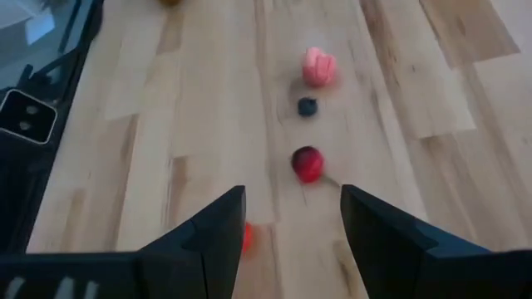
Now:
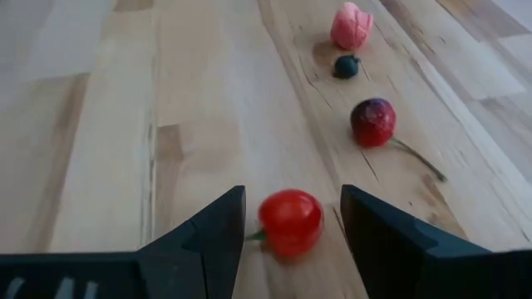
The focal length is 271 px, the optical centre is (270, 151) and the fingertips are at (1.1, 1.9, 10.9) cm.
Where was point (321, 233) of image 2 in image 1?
[258, 248]
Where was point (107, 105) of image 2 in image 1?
[147, 139]
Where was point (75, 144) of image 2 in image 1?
[130, 168]
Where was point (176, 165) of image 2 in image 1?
[182, 188]
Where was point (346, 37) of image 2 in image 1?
[310, 80]
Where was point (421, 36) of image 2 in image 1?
[392, 65]
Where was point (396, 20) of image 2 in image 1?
[375, 46]
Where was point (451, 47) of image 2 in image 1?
[419, 77]
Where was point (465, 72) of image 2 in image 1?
[420, 107]
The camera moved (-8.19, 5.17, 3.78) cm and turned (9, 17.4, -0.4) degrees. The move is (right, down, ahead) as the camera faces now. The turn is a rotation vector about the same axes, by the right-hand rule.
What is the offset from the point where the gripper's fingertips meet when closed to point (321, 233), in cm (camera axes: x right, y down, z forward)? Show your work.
Same point in image 1: (258, 248)
Lens distortion: small
With the camera's turn undone = (258, 248) rotated by (-9, -17.4, 0.4) degrees = (166, 308)
Parallax in x = 166 − 321 = -155 px
Pixels from centre = 166 − 270 = -104 px
Depth = (focal length × move right − pixels from centre × move ahead) ÷ parallax = (271 × (-8.19) − (-104) × 3.78) ÷ (-155) = (-2219.49 − (-393.12)) ÷ (-155) = -1826.37 ÷ (-155) = 11.8 cm
Right of the camera = (x − centre x) × depth ÷ focal length = (321 − 270) × 11.8 ÷ 271 = 2.2 cm
Down from the camera = (y − centre y) × depth ÷ focal length = (233 − 151) × 11.8 ÷ 271 = 3.6 cm
Offset = (right, down, depth) − fingertips = (2.2, 3.6, 11.8) − (1.1, 1.9, 10.9) = (1.1, 1.7, 0.9) cm
Would closing now pinch that exact spot? no
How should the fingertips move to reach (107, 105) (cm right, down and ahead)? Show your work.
Same point in image 1: (147, 139)
Lens distortion: small
With the camera's turn undone = (147, 139) rotated by (-9, -17.4, 0.4) degrees = (26, 183)
Parallax in x = 26 − 107 = -81 px
Pixels from centre = 26 − 270 = -244 px
Depth = (focal length × move right − pixels from centre × move ahead) ÷ parallax = (271 × (-8.19) − (-244) × 3.78) ÷ (-81) = (-2219.49 − (-922.32)) ÷ (-81) = -1297.17 ÷ (-81) = 16.0 cm
Right of the camera = (x − centre x) × depth ÷ focal length = (107 − 270) × 16.0 ÷ 271 = -9.6 cm
Down from the camera = (y − centre y) × depth ÷ focal length = (105 − 151) × 16.0 ÷ 271 = -2.7 cm
Offset = (right, down, depth) − fingertips = (-9.6, -2.7, 16.0) − (1.1, 1.9, 10.9) = (-10.7, -4.6, 5.1) cm
Would closing now pinch that exact spot? no
